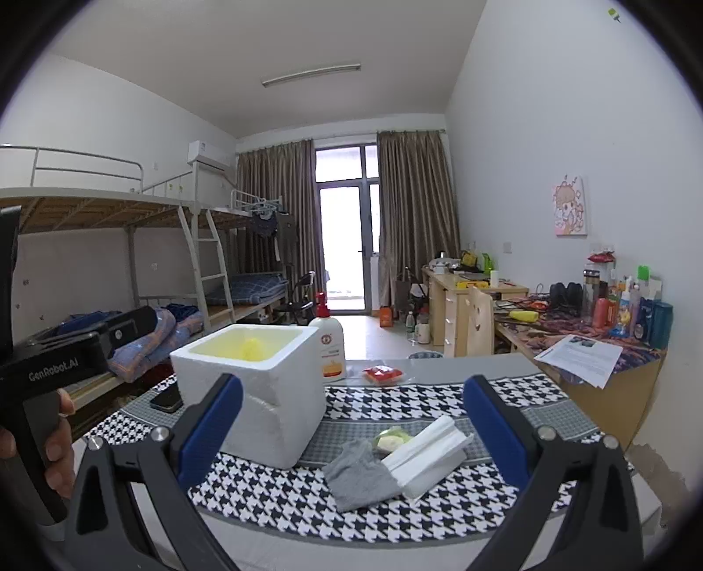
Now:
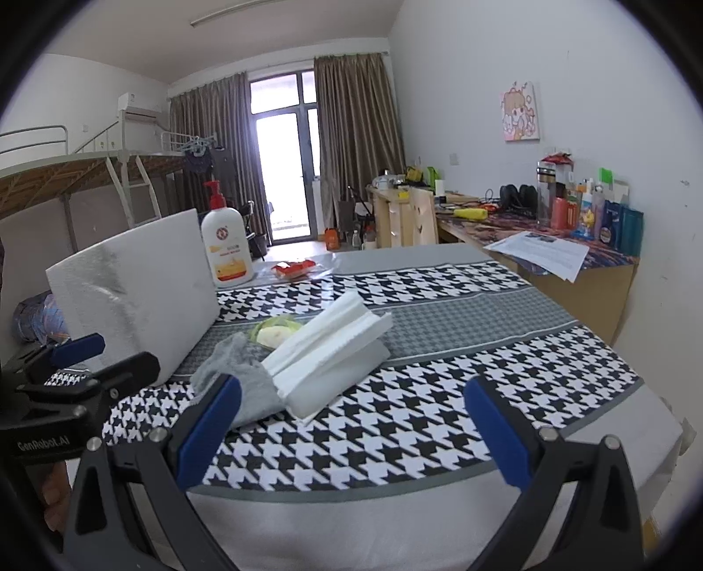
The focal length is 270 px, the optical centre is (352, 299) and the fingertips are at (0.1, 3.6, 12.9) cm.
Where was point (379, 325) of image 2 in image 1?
[465, 441]
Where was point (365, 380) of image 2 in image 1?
[450, 474]
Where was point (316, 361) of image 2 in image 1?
[424, 465]
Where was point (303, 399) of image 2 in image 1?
[414, 487]
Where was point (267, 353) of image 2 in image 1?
[385, 454]
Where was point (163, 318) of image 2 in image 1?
[298, 421]
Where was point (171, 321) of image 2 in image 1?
[302, 422]
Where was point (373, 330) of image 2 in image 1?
[461, 445]
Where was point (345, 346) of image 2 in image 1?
[443, 455]
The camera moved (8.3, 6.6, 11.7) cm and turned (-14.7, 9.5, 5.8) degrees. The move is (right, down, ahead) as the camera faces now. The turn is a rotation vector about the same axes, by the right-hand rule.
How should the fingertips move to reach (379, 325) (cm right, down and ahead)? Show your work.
Match in image 1: (465, 441)
Lens distortion: too large to triangulate
Depth by eye ≈ 23.7 cm
Right of the camera = (x - centre x) * depth / focal length = (379 - 352) * 23.7 / 270 = 2.4 cm
Down from the camera = (y - centre y) * depth / focal length = (325 - 299) * 23.7 / 270 = 2.3 cm
Offset = (right, down, depth) - fingertips = (2.4, 2.3, 23.7) - (0.1, 3.6, 12.9) = (2.3, -1.3, 10.8) cm
Would closing now pinch that exact spot? no
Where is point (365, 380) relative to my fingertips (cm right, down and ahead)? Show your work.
Match in image 1: (450, 474)
Lens distortion: too large to triangulate
Depth by eye ≈ 23.0 cm
Right of the camera ≈ 1.1 cm
Down from the camera ≈ 7.2 cm
Offset = (right, down, depth) - fingertips = (1.1, 7.2, 23.0) - (0.1, 3.6, 12.9) = (1.0, 3.6, 10.1) cm
Would closing now pinch that exact spot? no
